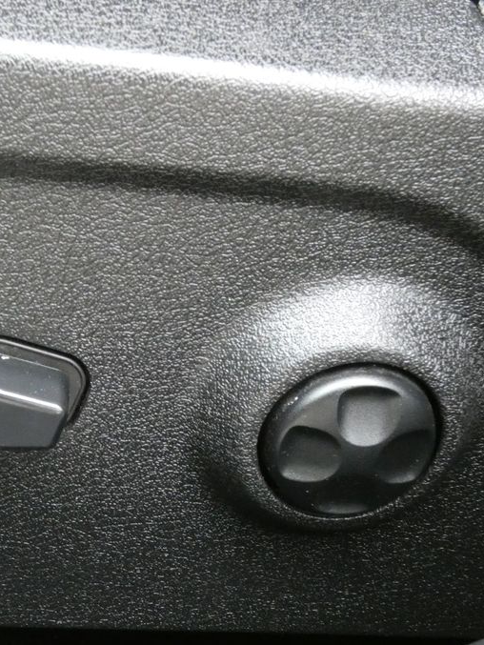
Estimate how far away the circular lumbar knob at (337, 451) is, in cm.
26.2
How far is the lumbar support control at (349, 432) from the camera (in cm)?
26.2
